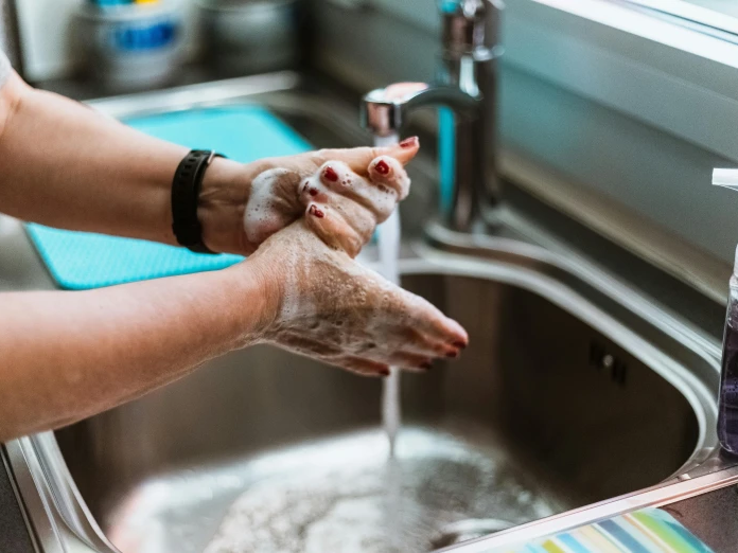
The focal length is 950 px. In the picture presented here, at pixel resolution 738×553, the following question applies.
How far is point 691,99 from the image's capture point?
87 centimetres

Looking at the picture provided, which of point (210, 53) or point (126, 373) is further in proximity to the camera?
point (210, 53)

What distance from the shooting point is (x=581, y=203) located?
1.07 metres

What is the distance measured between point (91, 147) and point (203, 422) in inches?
12.4

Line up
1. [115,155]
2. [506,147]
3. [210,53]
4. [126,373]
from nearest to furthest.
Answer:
[126,373] < [115,155] < [506,147] < [210,53]

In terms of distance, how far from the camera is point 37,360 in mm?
527

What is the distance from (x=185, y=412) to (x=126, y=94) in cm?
64

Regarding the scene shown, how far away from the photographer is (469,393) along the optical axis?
3.40ft

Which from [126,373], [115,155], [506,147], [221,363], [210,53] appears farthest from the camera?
[210,53]

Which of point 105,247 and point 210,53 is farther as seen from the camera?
point 210,53

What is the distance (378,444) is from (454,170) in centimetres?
31

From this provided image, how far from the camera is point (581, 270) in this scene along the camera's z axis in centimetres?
96

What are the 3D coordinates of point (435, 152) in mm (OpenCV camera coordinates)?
(89, -167, 1273)

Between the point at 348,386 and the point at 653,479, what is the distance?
1.13ft

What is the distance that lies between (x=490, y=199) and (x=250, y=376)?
13.1 inches

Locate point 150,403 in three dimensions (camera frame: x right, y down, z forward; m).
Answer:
(-0.22, 0.13, 0.94)

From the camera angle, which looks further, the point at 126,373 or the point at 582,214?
the point at 582,214

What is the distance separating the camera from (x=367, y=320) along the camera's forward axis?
718 millimetres

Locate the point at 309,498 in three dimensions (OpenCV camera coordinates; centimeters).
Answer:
(-6, 22, 95)

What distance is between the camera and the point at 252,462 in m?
1.00

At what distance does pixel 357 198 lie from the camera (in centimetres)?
75

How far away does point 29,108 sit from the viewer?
2.73 ft

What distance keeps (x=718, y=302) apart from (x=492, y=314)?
0.76 ft
